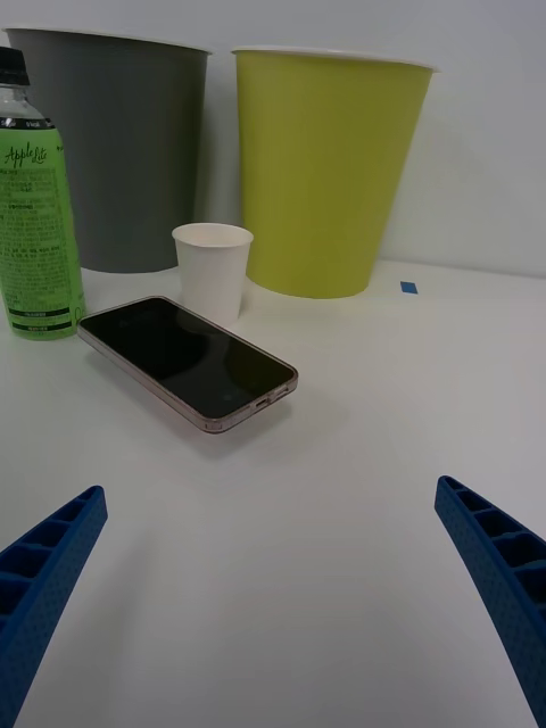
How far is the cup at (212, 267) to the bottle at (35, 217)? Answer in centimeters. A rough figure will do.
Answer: ~14 cm
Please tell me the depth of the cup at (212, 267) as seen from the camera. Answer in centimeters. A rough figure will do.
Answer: It's roughly 38 cm from the lens.
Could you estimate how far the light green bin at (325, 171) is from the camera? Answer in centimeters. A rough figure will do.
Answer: 43 cm.
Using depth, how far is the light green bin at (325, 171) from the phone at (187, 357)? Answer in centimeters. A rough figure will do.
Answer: approx 25 cm
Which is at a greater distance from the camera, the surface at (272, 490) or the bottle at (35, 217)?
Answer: Looks like the bottle at (35, 217).
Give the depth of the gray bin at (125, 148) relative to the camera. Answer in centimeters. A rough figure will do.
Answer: Somewhere near 45 cm.
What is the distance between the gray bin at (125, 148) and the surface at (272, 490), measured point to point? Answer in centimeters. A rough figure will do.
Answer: Around 38 cm, point to point.
